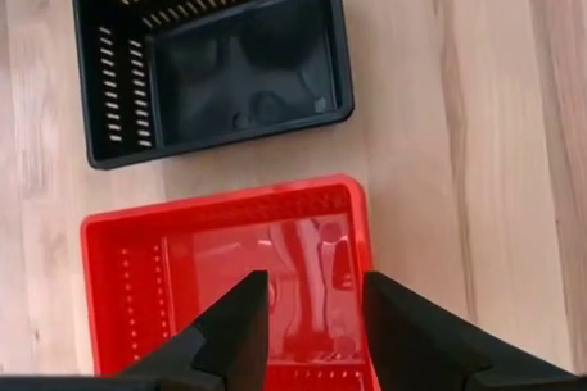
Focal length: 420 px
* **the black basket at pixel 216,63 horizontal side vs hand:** Left
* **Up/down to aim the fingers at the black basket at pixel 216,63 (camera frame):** Up
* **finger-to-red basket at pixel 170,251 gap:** 7.0 inches
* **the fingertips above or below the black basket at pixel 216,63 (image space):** Below
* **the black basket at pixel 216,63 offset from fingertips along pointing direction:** 7.7 inches
